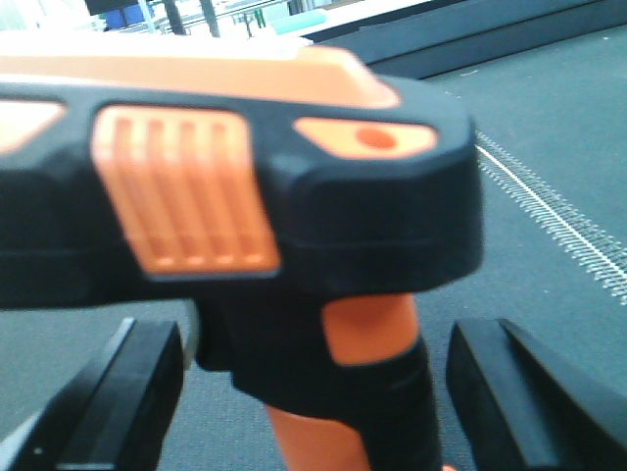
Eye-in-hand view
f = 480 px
At what distance from the camera does the spot at pixel [529, 244] appear? Use inches. 12.1 in
Give me the depth of the spot at pixel [424, 454]. Use inches. 5.0 in
The spot at pixel [301, 120] or the spot at pixel [123, 313], farther from camera? the spot at pixel [123, 313]
Which one is closer to the lens, the spot at pixel [448, 366] or the spot at pixel [76, 360], in this image? the spot at pixel [448, 366]
The spot at pixel [203, 325] — depth? Use inches. 3.9 in
dist the spot at pixel [448, 366] to the spot at pixel [123, 313]? Use inches. 11.7 in
